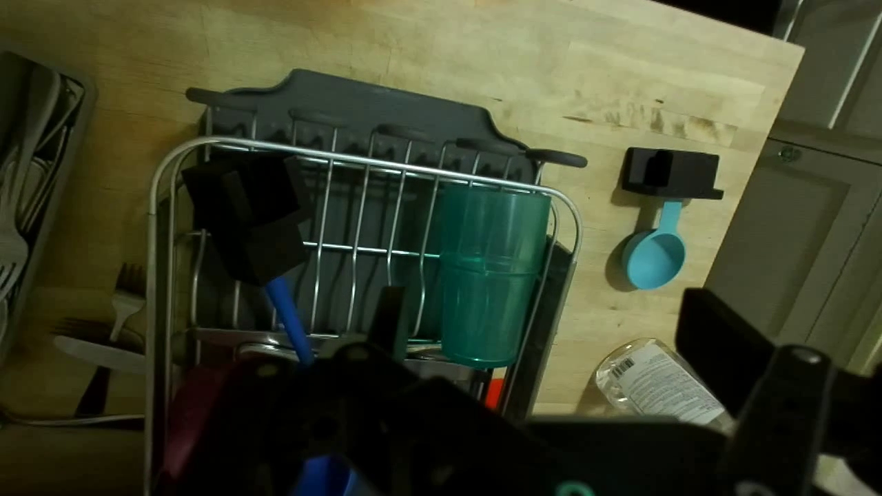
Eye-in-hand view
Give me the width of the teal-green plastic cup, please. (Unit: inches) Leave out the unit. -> 3.1
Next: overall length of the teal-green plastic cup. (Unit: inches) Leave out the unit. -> 5.7
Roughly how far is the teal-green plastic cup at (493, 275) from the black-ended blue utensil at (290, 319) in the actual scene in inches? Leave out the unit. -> 6.3
